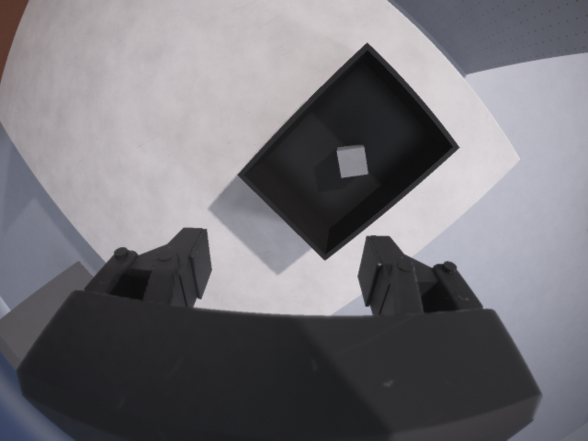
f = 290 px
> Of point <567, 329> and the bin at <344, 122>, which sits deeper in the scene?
Point <567, 329>
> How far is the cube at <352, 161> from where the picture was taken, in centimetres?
Approximately 33.5 centimetres
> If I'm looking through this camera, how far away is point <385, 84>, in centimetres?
Approximately 32.1 centimetres
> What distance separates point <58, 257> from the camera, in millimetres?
Approximately 1731 millimetres
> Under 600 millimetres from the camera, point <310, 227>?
Yes
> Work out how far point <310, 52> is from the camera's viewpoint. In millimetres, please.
Approximately 326 millimetres
